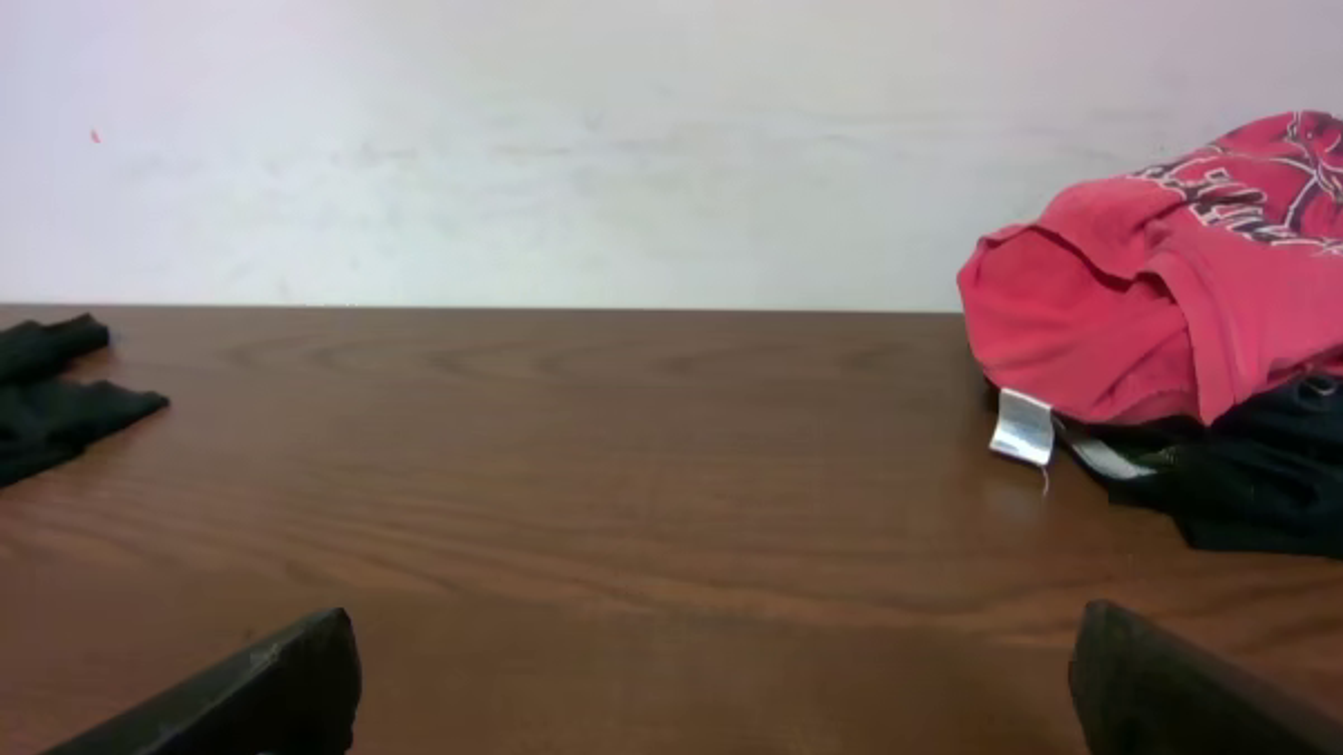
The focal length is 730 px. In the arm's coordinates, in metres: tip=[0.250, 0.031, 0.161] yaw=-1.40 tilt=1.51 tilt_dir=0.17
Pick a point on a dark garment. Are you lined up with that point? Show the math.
Dark garment: pixel (1310, 483)
Going straight down, the gripper lands: below the picture
Error right in the picture: about 0.254 m
Error up in the picture: about 0.196 m
Picture right, in the arm's axes = (cos(yaw), sin(yaw)) = (cos(-1.40), sin(-1.40)) = (0.170, -0.985)
Picture up, in the arm's axes = (-sin(yaw), cos(yaw)) = (0.985, 0.170)
Move = error right * picture right + error up * picture up = 0.254 * (0.170, -0.985) + 0.196 * (0.985, 0.170) = (0.236, -0.217) m
Target = tip + move = (0.250, 0.031) + (0.236, -0.217) = (0.486, -0.186) m
Distance to move = sqrt(0.236^2 + (-0.217)^2) = 0.321 m
Lined up (within 0.02 m)? 0.321 >= 0.02, so no
